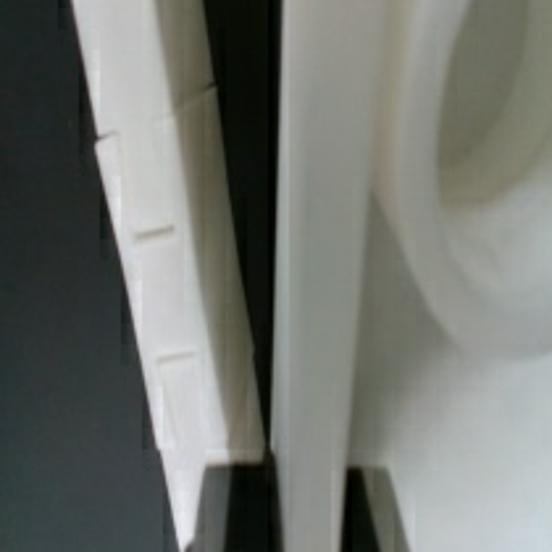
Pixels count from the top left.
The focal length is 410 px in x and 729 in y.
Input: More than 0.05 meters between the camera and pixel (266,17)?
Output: yes
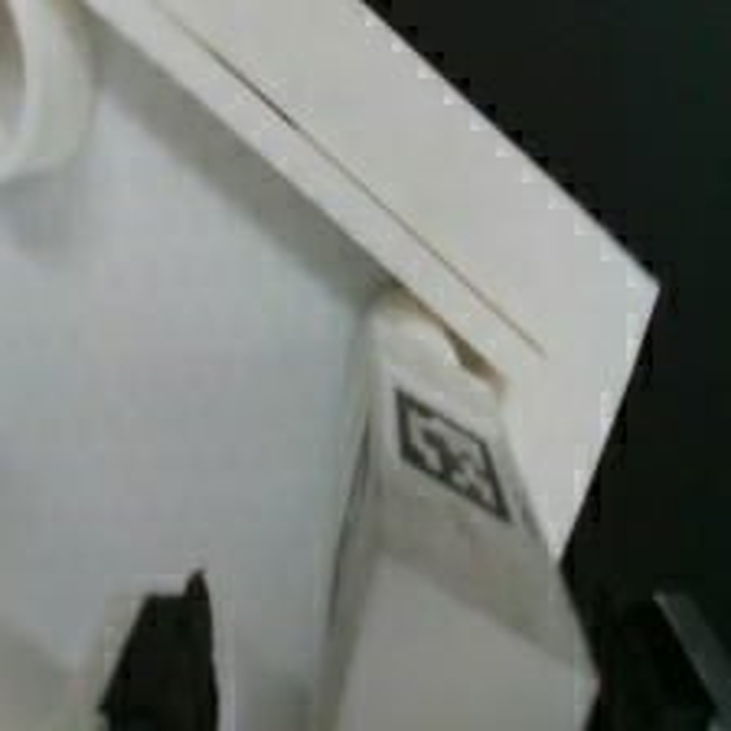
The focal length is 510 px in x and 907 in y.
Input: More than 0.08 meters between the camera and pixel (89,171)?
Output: yes
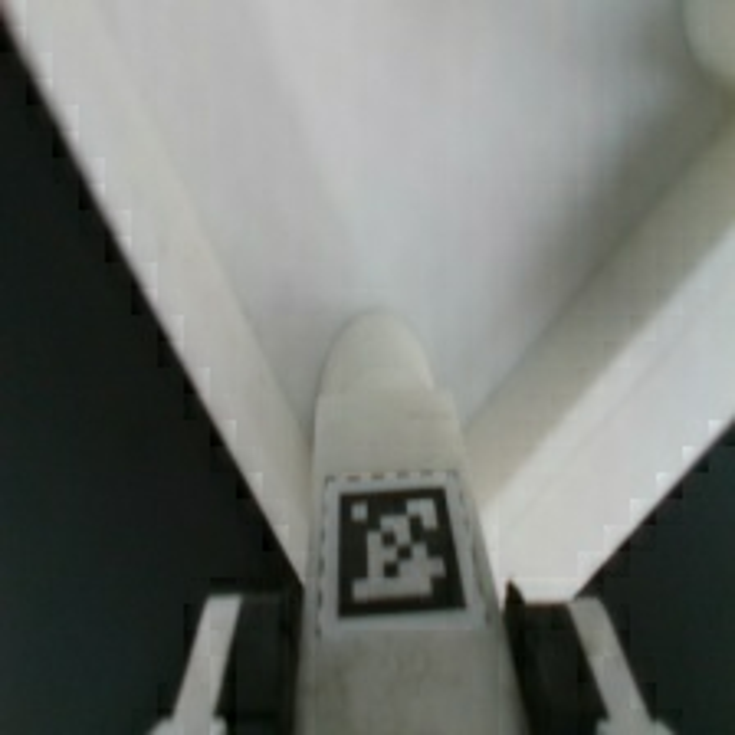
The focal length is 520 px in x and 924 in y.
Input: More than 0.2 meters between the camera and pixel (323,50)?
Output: no
